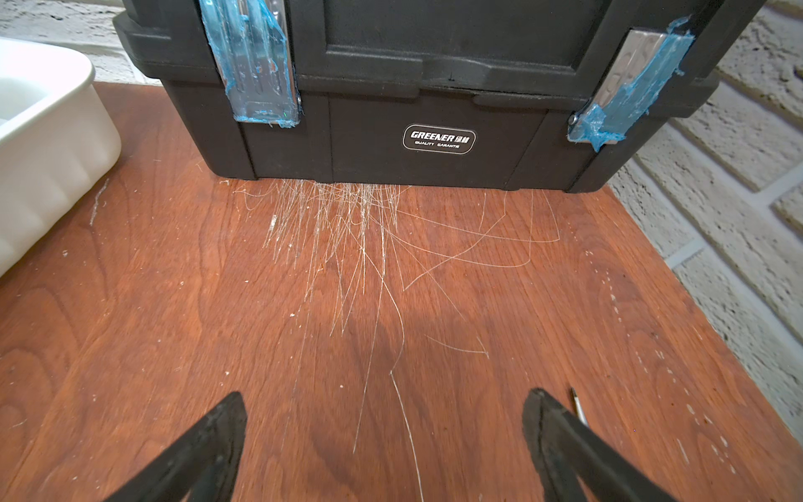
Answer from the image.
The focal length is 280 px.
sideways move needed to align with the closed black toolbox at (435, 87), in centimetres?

2.9 to the right

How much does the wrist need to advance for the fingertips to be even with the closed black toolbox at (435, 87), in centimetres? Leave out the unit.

14.5

